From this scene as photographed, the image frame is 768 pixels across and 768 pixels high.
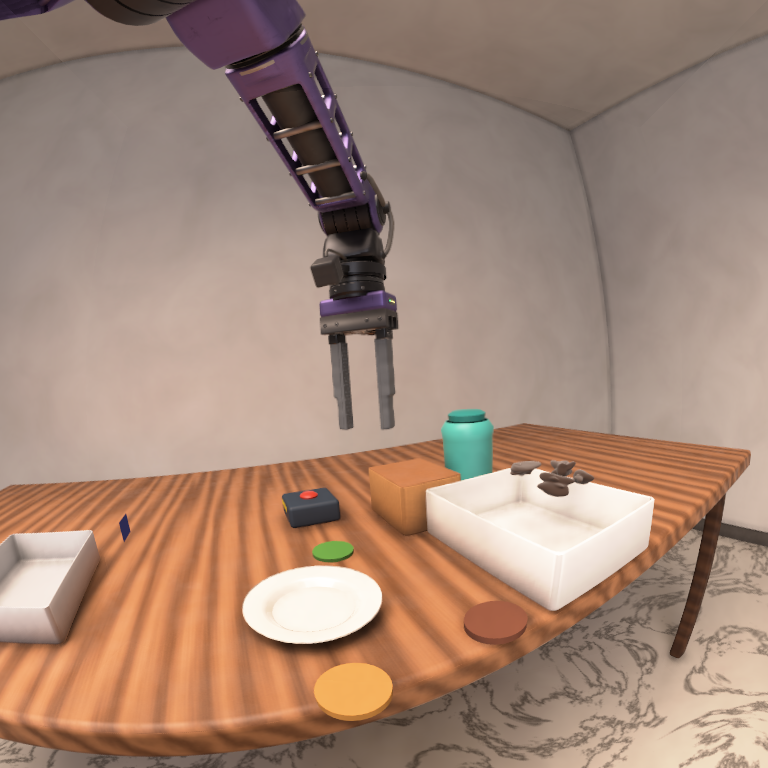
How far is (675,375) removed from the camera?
5.534ft

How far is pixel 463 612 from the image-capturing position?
37.7 cm

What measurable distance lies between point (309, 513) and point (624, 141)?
2.606 metres

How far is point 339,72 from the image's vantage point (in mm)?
1412

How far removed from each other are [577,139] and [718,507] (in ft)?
8.048

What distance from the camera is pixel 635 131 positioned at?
1593mm

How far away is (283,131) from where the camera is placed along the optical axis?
271 millimetres

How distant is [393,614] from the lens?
0.387 m

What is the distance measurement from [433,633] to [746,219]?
7.208 feet

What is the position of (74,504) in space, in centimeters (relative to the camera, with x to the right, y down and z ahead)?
(-80.9, 31.5, 72.5)

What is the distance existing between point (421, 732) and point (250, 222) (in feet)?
5.876

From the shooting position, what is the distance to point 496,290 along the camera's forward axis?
68.64 inches

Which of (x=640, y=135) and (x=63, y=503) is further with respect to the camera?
(x=640, y=135)

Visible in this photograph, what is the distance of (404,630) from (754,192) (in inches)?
89.57

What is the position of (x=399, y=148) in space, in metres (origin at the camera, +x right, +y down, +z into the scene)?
(0.072, -1.100, 1.539)

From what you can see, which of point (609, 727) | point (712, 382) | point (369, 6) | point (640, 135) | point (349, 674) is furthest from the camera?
point (640, 135)

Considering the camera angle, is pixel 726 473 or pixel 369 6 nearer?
pixel 726 473

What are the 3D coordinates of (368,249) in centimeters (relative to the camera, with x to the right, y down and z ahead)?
(-1.7, -14.4, 38.8)

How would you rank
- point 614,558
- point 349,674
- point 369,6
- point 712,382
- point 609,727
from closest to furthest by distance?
1. point 349,674
2. point 614,558
3. point 609,727
4. point 369,6
5. point 712,382

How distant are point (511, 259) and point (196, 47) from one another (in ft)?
6.048

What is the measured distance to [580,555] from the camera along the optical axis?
1.155ft

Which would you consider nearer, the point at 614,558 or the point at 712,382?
the point at 614,558

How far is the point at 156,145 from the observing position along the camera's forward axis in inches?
44.20
